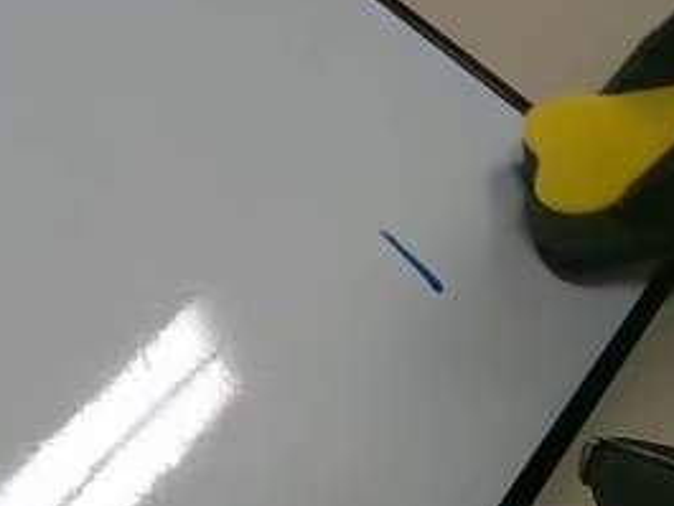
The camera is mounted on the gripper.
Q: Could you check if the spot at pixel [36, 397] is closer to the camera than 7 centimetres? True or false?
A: False
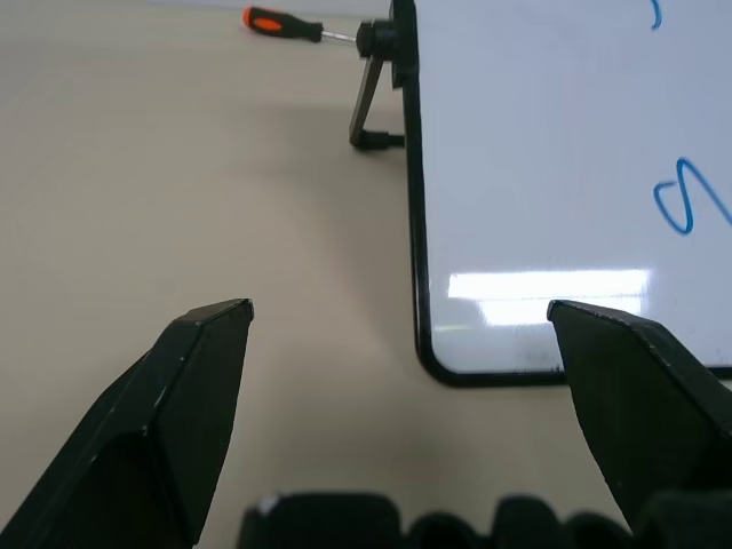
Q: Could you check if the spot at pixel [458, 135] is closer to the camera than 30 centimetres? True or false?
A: True
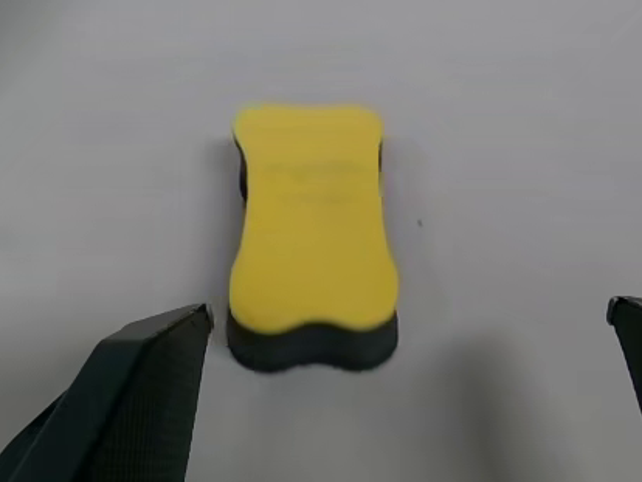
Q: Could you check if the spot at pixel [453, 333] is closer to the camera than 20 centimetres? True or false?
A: True
